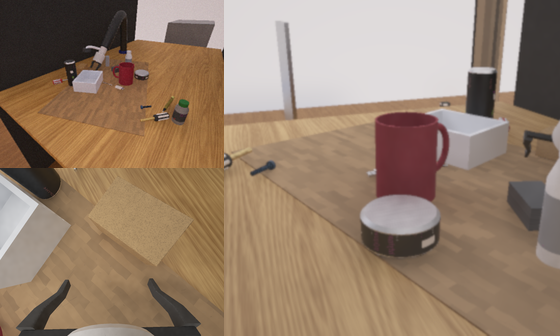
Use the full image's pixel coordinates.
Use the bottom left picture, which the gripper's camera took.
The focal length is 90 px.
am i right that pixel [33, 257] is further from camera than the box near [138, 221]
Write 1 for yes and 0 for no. 1
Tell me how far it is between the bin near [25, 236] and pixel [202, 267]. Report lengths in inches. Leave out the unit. 8.4
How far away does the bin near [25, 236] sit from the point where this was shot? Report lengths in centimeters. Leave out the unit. 9.6
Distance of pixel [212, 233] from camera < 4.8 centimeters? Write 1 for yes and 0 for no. 0
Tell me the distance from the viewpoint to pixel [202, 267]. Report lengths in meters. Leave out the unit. 0.114
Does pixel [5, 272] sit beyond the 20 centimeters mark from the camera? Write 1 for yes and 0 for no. 0
